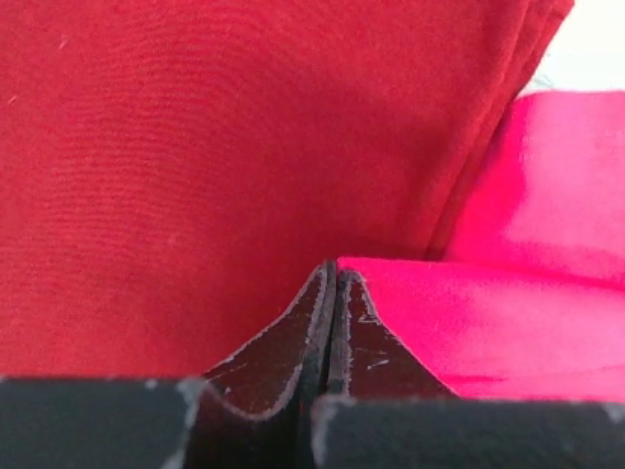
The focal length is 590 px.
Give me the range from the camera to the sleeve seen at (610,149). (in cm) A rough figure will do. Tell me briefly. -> The estimated depth of the sleeve seen at (610,149) from the camera is 21 cm.
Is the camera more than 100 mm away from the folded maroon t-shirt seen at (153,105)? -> yes
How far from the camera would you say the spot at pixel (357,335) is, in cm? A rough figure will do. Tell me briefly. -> In this image, the depth of the spot at pixel (357,335) is roughly 10 cm.
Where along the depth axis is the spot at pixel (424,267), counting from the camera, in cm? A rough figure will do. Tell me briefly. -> The spot at pixel (424,267) has a depth from the camera of 20 cm.
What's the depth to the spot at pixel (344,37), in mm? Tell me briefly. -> The camera sees the spot at pixel (344,37) at a depth of 180 mm.
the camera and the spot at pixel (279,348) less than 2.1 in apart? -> no
